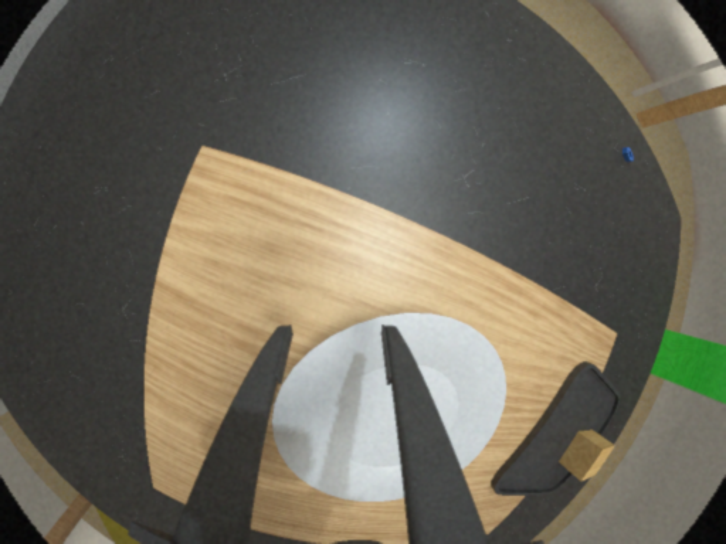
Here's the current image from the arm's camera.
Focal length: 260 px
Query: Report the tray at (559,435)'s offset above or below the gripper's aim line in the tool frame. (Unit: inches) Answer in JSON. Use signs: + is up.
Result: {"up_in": -7.8}
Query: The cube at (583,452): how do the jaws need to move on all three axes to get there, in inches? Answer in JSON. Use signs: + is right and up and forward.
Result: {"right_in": 12.0, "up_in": -8.7, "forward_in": -2.2}
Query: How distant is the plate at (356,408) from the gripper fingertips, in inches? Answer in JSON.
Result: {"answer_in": 3.4}
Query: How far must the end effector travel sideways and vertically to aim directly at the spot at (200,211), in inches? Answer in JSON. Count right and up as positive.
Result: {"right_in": -3.8, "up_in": 1.8}
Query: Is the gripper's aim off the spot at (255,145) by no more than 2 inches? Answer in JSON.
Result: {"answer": false}
